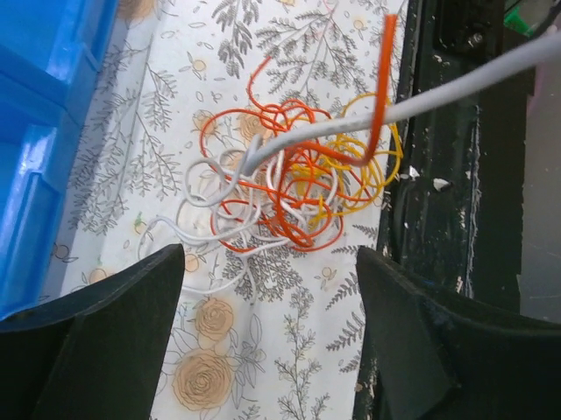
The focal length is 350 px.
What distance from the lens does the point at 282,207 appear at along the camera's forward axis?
0.851 ft

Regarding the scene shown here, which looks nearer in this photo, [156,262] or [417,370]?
[417,370]

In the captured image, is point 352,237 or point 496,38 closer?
point 352,237

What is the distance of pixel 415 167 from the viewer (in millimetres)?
301

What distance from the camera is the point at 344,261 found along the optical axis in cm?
26.8

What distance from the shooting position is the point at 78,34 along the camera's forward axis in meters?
0.195

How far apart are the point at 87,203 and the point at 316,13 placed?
24.2cm

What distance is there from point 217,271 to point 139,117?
0.126 m

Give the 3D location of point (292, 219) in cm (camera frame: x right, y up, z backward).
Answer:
(1.4, -0.5, -26.3)

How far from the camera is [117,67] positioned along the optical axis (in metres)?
0.251

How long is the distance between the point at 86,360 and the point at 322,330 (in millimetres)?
208

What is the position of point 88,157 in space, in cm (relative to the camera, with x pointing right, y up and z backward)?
(-12.9, 3.9, -23.8)

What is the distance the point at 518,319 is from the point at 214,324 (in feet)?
0.651

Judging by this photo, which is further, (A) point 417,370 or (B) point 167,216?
(B) point 167,216

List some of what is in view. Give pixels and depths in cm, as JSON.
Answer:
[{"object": "black table rail", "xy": [457, 219], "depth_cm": 30.0}]

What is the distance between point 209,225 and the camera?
0.250 metres

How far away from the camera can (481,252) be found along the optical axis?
11.71 inches

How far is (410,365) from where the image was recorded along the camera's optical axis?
0.296 ft
